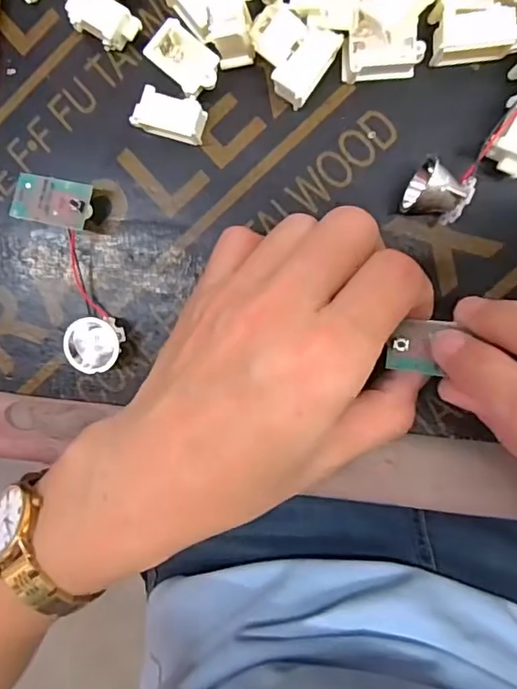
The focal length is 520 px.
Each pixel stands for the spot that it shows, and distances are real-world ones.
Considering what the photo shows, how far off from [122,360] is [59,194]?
0.246 feet

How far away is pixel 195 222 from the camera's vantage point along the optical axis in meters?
0.22

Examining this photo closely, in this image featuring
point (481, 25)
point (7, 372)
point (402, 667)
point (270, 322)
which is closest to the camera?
point (270, 322)

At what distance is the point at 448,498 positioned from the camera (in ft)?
0.72

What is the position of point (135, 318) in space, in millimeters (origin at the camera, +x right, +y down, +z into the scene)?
(-54, -12, 221)

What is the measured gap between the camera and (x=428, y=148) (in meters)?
0.21

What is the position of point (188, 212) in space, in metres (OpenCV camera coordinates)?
(-0.031, -0.057, 0.216)

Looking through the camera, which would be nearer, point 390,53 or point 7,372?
point 390,53

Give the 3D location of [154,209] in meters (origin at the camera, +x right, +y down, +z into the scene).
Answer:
(-0.045, -0.059, 0.215)

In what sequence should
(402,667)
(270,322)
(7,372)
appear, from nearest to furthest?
(270,322) → (7,372) → (402,667)

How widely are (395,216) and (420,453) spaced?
0.304 feet

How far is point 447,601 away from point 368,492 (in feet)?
0.56

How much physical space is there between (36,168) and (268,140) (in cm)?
10.2

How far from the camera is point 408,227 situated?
0.708ft

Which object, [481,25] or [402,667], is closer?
[481,25]

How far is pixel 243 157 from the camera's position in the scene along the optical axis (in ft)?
0.70

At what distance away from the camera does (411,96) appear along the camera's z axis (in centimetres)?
21.0

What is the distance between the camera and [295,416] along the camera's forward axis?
0.16 m

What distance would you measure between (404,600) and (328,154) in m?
0.27

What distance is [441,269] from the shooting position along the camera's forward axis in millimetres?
218

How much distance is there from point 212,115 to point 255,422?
5.07 inches

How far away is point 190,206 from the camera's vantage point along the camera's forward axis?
0.21m
